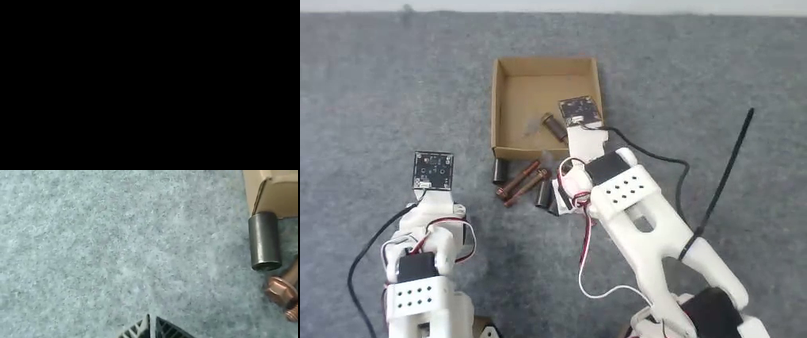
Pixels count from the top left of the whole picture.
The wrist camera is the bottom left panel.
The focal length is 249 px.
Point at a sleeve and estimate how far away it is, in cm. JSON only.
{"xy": [263, 241], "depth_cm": 15.4}
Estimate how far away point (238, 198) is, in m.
0.18
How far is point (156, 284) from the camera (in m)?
0.17
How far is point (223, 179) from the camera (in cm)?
18.3
